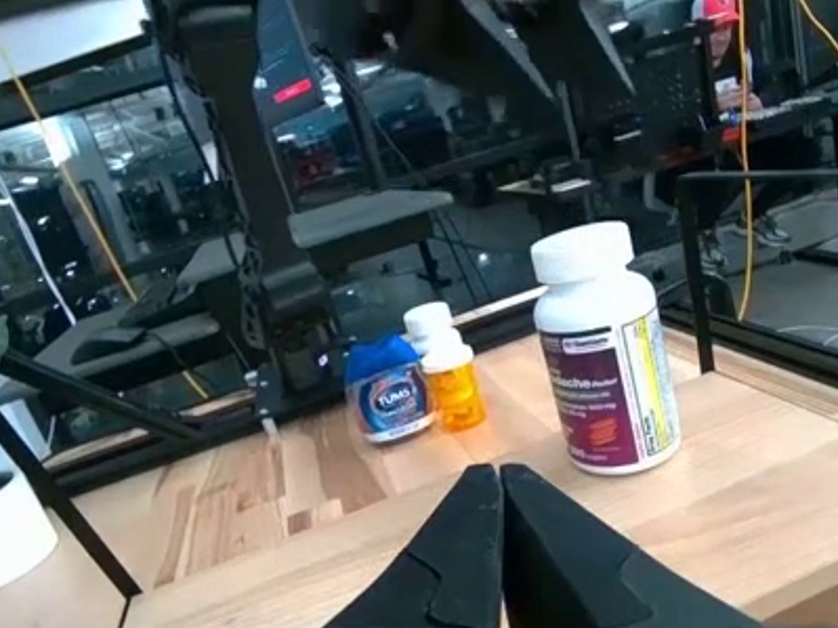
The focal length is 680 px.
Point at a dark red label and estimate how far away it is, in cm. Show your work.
Position in the image: (601, 356)
Edge pixels: (560, 405), (624, 392)
Size in pixels = √((624 − 560)² + (405 − 392)²) = 65 px
Real size ≈ 3.5 cm
Depth = focal length × real size ÷ size in pixels = 680 × 3.5 ÷ 65 = 36.6 cm
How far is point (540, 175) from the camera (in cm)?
269.2
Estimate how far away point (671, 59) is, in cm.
226.9
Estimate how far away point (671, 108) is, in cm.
230.8
